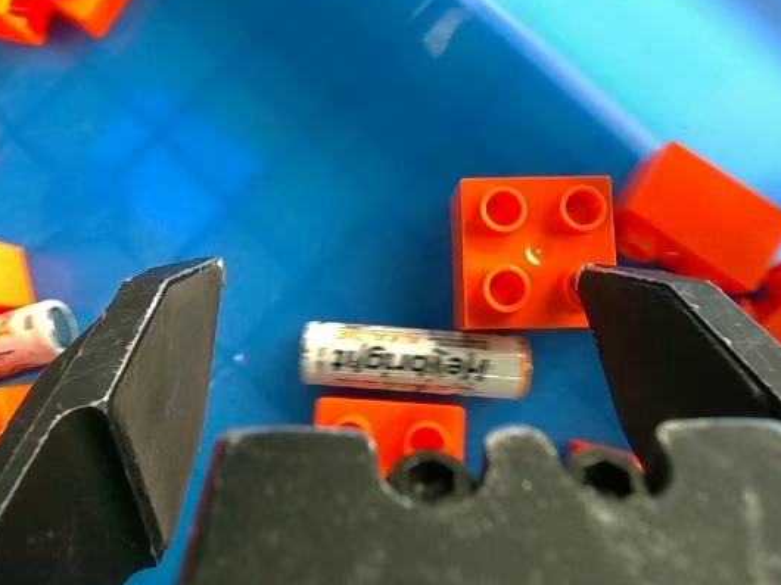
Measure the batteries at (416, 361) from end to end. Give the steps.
True span: about 4.7 cm
Edge pixels: (301, 352), (532, 370)
Span in pixels = sqrt((532 - 301)^2 + (370 - 352)^2) = 232 px
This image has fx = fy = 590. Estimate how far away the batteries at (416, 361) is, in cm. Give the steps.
Depth = focal length * true span / span in pixels = 590 * 4.7 / 232 = 12.0 cm
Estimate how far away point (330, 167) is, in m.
0.138
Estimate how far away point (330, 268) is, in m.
0.135
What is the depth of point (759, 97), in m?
0.137
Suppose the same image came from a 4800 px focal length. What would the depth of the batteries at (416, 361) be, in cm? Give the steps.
Depth = focal length * true span / span in pixels = 4800 * 4.7 / 232 = 97.2 cm
